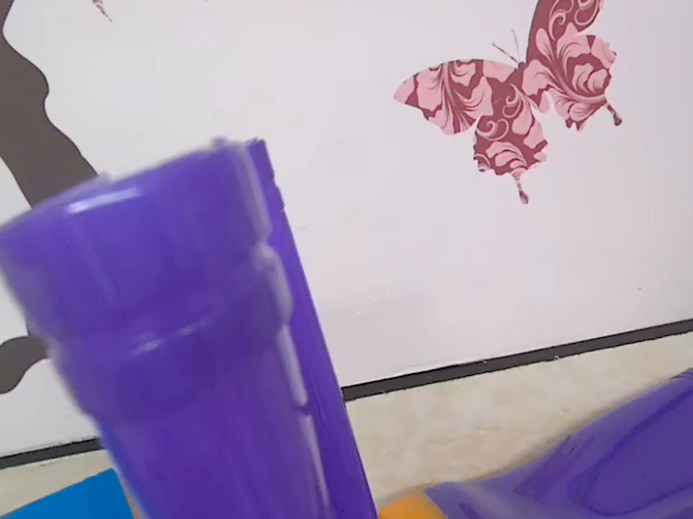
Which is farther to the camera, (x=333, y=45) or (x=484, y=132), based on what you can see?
(x=484, y=132)

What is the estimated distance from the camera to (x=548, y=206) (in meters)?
0.56

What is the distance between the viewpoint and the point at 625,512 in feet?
1.19

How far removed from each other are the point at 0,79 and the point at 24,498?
0.867 feet

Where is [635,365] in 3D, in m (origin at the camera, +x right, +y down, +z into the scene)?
(0.227, 0.080, 0.525)

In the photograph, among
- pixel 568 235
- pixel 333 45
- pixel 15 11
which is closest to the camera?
pixel 15 11

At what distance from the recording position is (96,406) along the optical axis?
6.4 cm

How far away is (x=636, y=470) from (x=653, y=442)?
0.03 m

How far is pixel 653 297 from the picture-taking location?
2.039ft

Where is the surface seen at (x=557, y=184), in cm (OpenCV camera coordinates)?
(17.3, -5.7, 55.6)

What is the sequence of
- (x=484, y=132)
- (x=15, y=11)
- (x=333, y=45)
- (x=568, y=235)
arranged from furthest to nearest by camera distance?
(x=568, y=235) > (x=484, y=132) > (x=333, y=45) > (x=15, y=11)

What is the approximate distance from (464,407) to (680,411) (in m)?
0.14

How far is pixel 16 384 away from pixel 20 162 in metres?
0.17

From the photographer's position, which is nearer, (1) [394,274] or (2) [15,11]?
(2) [15,11]

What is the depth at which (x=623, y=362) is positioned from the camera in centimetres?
53.0

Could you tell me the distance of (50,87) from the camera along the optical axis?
1.433 feet

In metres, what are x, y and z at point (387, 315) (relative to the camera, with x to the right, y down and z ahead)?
(0.034, 0.046, 0.564)

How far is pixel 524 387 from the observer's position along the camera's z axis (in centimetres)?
50.9

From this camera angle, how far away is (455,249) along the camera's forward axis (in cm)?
55.7

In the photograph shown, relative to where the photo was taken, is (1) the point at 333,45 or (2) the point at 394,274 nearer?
(1) the point at 333,45

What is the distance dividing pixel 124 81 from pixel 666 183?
0.45 m

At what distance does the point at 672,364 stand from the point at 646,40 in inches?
9.31

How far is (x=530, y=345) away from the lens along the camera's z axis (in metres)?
0.61
